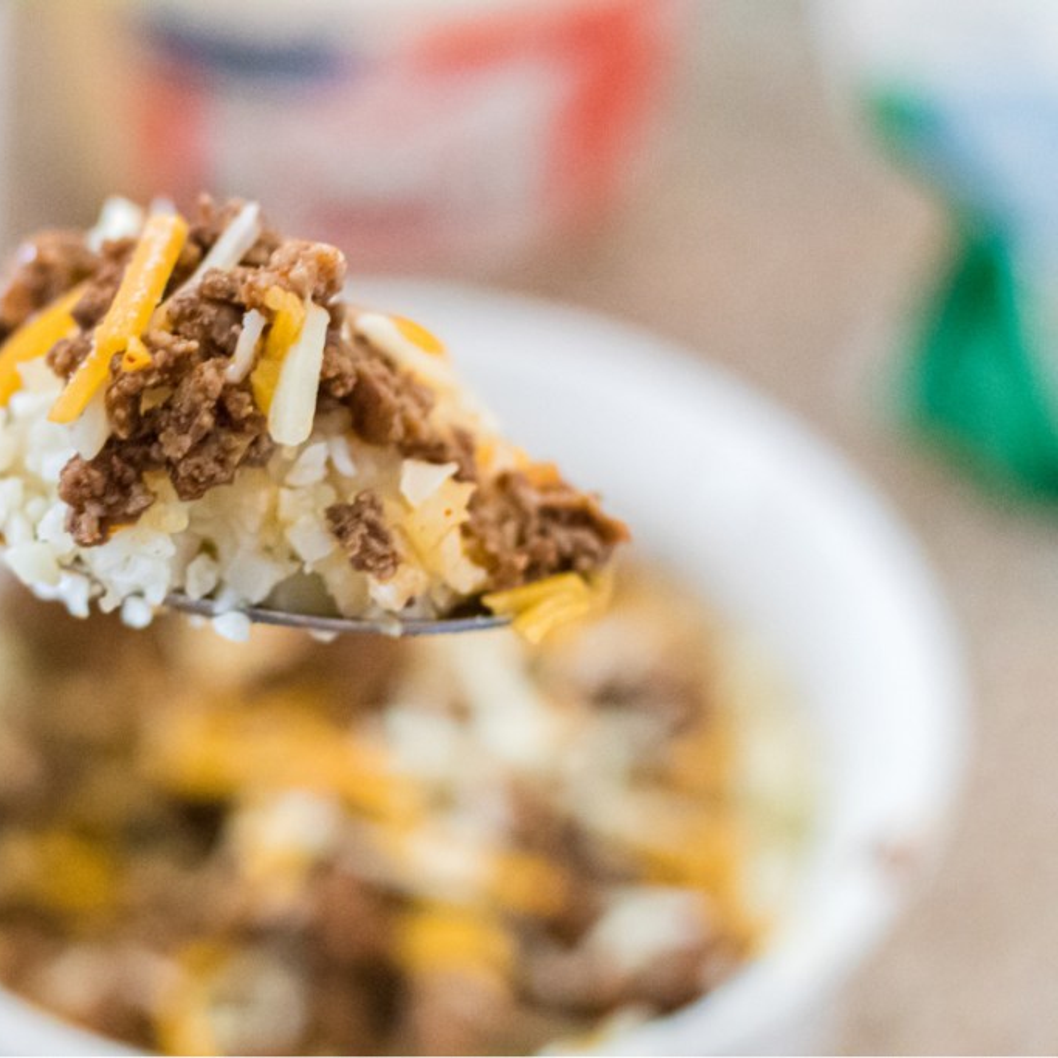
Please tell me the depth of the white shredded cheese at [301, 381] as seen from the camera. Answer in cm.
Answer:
22.3 cm.
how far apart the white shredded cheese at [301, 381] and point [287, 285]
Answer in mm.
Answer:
8 mm.
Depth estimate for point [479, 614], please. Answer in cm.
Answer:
24.7 cm.
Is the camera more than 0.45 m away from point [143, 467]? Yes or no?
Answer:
No.
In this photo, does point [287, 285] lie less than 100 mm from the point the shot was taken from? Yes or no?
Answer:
No.
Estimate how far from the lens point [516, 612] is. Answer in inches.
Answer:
9.5 in.
